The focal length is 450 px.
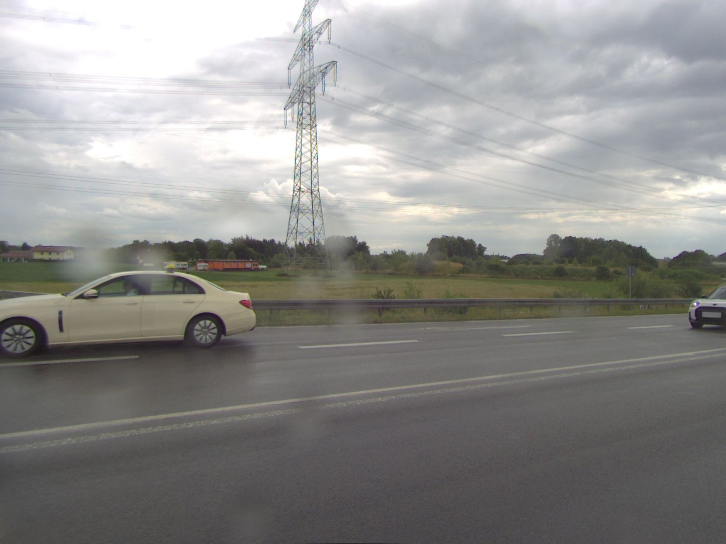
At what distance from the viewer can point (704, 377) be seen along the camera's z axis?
6947mm

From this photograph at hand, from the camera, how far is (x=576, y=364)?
25.0ft

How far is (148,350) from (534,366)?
685 centimetres

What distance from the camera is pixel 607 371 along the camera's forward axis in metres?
7.13

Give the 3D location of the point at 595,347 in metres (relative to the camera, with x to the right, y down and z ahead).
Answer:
(4.93, 1.55, 9.52)

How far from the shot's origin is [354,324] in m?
12.4

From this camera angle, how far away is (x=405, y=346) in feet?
30.0

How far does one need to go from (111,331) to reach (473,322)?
9997 millimetres

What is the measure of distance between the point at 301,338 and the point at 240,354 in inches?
53.6

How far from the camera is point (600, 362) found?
791 cm

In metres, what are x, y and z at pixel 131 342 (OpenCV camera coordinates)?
(-4.30, 1.26, 8.22)

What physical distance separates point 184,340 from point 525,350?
6.71m

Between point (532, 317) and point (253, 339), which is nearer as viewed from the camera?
point (253, 339)

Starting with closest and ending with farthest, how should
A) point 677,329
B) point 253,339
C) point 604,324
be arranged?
1. point 253,339
2. point 677,329
3. point 604,324

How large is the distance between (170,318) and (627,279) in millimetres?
68731

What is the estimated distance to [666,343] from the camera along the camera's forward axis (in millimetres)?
10390

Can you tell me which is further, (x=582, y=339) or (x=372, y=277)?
(x=372, y=277)

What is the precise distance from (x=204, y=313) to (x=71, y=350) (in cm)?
225

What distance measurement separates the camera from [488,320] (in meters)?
15.0

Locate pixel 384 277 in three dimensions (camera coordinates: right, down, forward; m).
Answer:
(3.18, 0.83, 69.11)

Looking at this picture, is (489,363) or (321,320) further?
(321,320)

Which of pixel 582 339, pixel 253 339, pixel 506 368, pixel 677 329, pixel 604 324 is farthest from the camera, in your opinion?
pixel 604 324

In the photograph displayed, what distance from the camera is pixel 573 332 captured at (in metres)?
12.1
